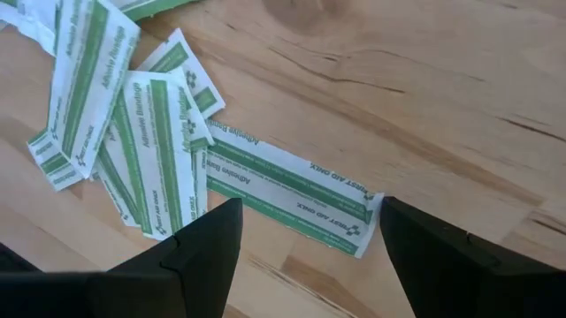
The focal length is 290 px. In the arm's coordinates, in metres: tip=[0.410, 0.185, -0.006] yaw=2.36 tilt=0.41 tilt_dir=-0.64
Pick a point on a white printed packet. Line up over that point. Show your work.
White printed packet: at (323, 204)
Going straight down, the gripper lands at: (325, 192)
Offset right in the picture ~ -0.001 m
Offset up in the picture ~ -0.007 m
Picture right, in the arm's axes = (cos(yaw), sin(yaw)) = (cos(2.36), sin(2.36)) = (-0.710, 0.704)
Picture up, in the arm's axes = (-sin(yaw), cos(yaw)) = (-0.704, -0.710)
Move = offset right * picture right + offset up * picture up = -0.001 * (-0.710, 0.704) + (-0.007) * (-0.704, -0.710) = (0.006, 0.004) m
Goal = tip + move = (0.410, 0.185) + (0.006, 0.004) = (0.416, 0.189) m
Distance to move = sqrt(0.006**2 + 0.004**2) = 0.007 m
Lined up before moving (within 0.02 m)? 0.007 < 0.02, so yes
